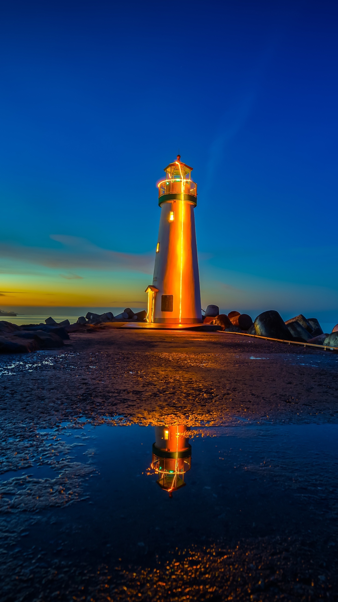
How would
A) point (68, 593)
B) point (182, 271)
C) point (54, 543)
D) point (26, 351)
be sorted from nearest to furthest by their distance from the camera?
point (68, 593) < point (54, 543) < point (26, 351) < point (182, 271)

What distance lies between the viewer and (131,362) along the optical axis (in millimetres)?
6340

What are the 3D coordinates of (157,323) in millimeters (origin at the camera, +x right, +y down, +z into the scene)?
(-705, 1435, 21141)

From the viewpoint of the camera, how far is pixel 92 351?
822 centimetres

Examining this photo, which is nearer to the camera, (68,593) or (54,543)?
(68,593)

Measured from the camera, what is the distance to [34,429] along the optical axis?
2.58 m

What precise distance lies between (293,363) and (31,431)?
5.31 metres

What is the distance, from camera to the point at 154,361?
645cm

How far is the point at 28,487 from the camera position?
5.63 feet

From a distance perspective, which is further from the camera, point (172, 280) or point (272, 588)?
point (172, 280)

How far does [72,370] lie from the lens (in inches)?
208

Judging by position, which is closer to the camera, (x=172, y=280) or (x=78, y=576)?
(x=78, y=576)

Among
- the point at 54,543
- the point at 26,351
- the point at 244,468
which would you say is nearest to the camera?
the point at 54,543

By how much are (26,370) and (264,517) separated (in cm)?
449

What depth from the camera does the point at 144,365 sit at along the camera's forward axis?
19.6 feet

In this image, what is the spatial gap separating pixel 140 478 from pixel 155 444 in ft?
1.70

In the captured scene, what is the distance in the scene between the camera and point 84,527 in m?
1.40

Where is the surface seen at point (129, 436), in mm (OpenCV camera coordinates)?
(-290, 996, 2471)

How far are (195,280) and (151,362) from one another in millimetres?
15076

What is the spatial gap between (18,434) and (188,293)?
18.6 meters

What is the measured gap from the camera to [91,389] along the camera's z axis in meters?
3.92

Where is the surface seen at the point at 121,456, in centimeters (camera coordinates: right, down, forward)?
(-30, 98, 212)

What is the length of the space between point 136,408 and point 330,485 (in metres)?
1.84
